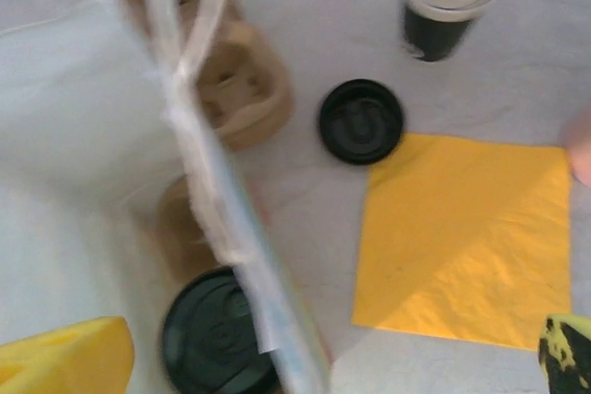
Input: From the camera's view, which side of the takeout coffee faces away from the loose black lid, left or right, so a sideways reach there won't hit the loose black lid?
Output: left
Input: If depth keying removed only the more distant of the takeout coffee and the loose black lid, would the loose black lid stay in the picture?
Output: no
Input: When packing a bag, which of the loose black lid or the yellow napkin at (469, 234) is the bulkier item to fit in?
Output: the yellow napkin
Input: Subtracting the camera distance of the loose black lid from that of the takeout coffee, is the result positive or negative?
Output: negative
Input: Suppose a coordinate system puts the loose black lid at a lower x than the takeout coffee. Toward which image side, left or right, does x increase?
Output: left
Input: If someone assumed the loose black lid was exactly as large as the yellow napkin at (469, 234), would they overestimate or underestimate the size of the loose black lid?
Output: overestimate
